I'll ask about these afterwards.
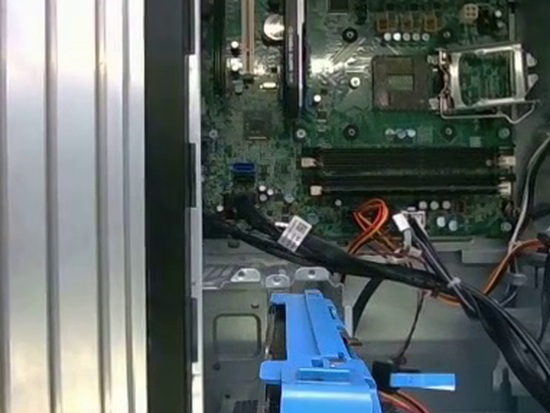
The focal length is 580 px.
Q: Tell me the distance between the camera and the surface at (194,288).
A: Around 28.3 centimeters
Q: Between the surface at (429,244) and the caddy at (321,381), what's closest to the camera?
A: The caddy at (321,381)
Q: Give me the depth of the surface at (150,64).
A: Around 27.8 centimeters
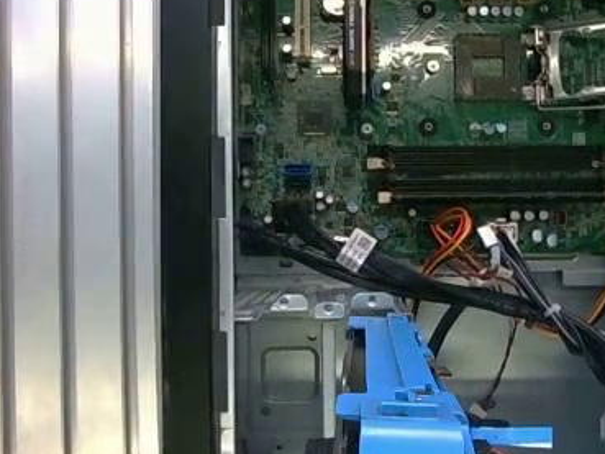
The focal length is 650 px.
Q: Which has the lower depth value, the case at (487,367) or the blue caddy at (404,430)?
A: The blue caddy
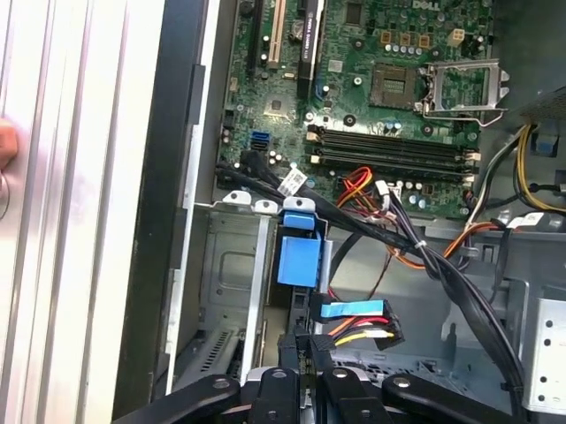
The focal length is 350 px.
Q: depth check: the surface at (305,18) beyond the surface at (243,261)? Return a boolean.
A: False
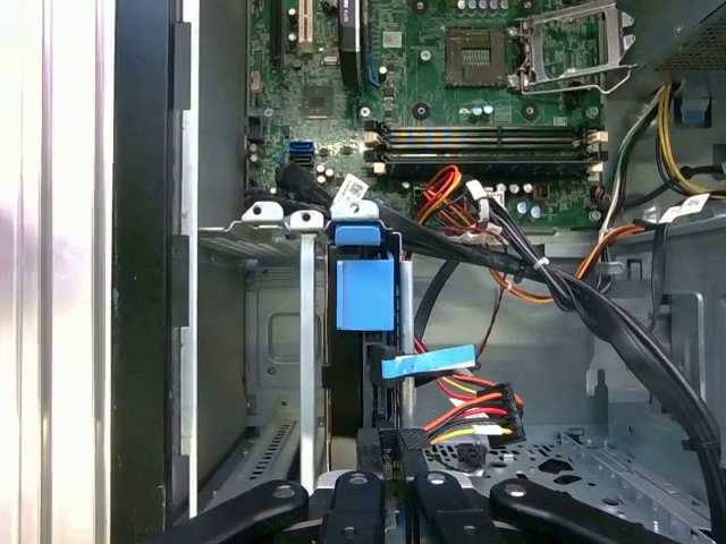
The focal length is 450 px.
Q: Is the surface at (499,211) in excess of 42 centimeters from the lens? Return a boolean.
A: False
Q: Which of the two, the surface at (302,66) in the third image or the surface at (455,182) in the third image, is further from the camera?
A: The surface at (455,182) in the third image
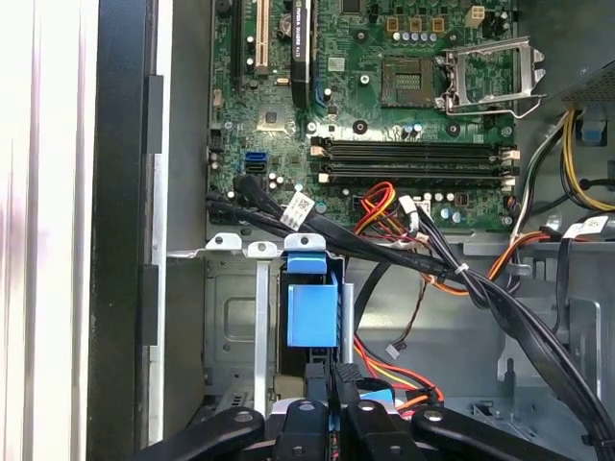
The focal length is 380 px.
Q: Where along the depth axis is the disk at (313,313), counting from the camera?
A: Around 16.1 centimeters
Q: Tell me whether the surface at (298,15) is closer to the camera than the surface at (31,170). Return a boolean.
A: True
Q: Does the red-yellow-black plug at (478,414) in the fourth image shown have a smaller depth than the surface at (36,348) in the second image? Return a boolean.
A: True
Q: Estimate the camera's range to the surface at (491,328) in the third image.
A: Around 22.6 centimeters
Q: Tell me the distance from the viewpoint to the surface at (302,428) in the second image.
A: Around 42.1 centimeters
